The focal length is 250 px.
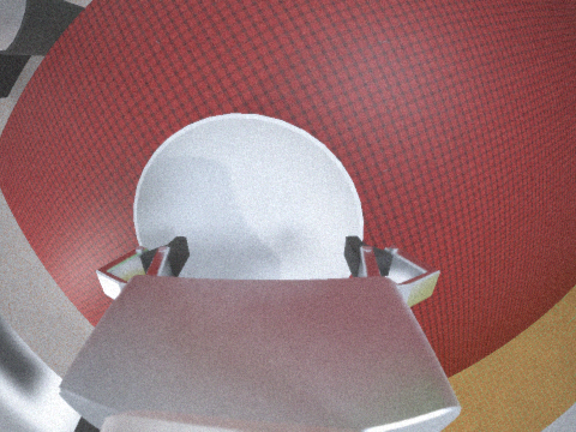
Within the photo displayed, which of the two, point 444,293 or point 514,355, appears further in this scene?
point 514,355

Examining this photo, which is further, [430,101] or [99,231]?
[99,231]

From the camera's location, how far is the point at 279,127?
6.17 inches

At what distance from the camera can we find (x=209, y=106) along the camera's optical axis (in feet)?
0.604

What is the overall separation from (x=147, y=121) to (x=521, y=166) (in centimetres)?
39.3

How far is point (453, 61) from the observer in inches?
6.39

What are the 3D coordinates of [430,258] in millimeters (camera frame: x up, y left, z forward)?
(-46, -155, 242)

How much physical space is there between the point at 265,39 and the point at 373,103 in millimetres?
101

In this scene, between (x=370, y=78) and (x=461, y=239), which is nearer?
(x=370, y=78)

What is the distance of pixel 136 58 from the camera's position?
163 millimetres

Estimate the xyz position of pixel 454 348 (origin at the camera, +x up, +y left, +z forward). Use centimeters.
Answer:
(-22.3, -28.0, 31.8)

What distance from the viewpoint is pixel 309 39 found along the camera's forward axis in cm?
16.3

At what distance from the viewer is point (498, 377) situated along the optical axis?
308 mm

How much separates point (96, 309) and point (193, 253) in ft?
0.757

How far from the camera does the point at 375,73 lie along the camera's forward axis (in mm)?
173

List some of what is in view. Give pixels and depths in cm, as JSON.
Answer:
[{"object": "bowl", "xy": [249, 201], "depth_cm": 21.3}]

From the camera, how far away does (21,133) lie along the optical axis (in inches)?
7.00

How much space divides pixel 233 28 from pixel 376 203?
7.63 inches
